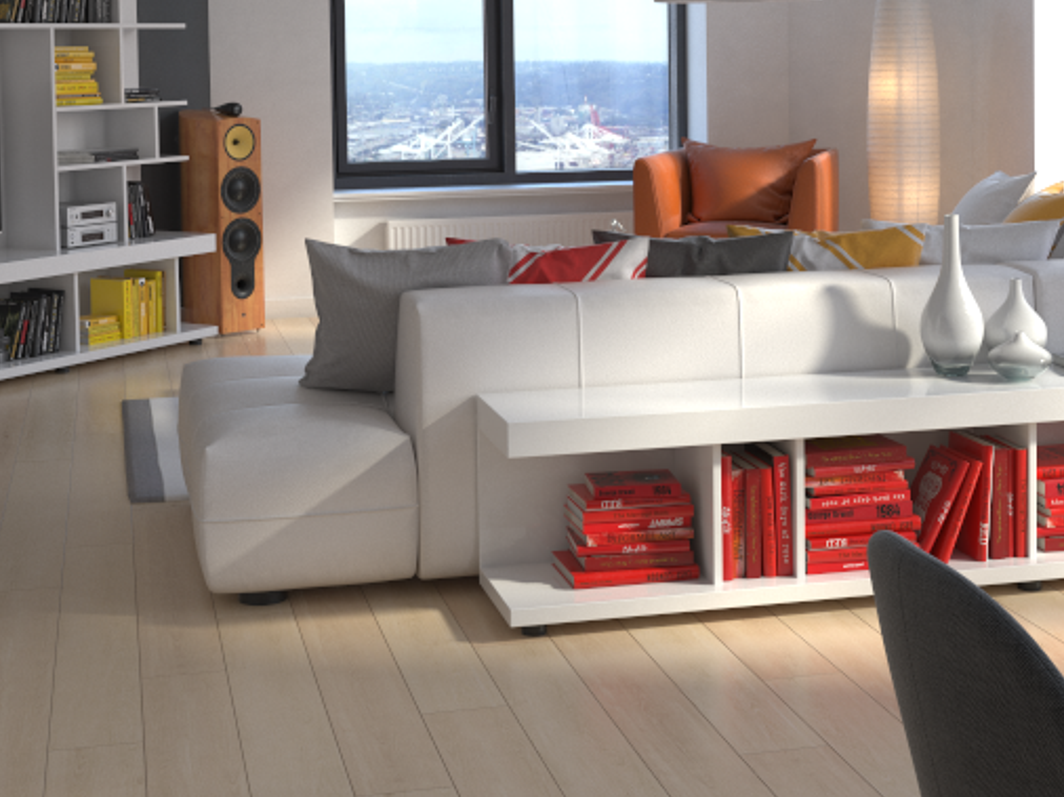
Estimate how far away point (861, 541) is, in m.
4.478
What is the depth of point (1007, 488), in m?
4.562
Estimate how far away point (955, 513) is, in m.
4.489
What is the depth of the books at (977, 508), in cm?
456.1
